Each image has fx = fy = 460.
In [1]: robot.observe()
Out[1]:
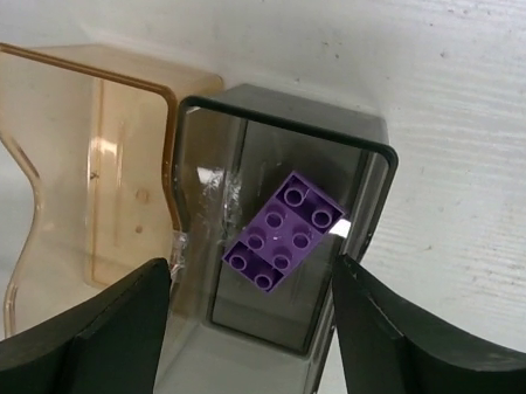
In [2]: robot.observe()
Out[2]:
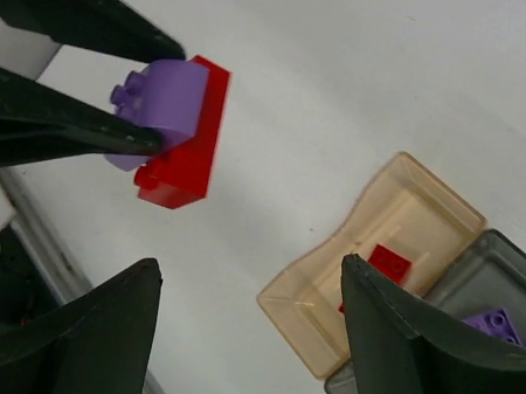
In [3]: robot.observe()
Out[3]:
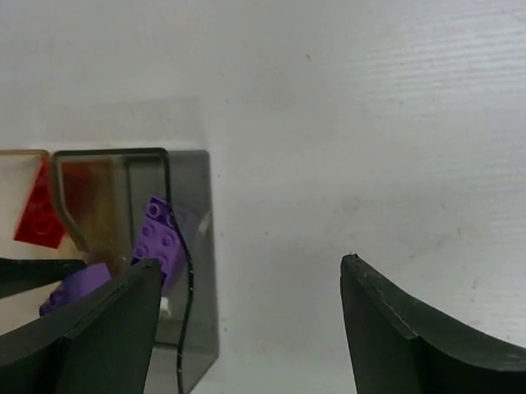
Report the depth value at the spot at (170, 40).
312 mm.
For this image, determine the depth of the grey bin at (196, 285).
332 mm.
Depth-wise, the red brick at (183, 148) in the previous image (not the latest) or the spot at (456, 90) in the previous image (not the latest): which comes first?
The red brick at (183, 148) in the previous image (not the latest).
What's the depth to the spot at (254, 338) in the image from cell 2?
415 mm.
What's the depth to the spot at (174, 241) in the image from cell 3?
305 mm.
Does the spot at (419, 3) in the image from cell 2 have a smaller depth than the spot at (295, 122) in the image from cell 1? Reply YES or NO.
NO.
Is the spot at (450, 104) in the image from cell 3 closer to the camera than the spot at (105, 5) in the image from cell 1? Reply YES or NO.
NO.
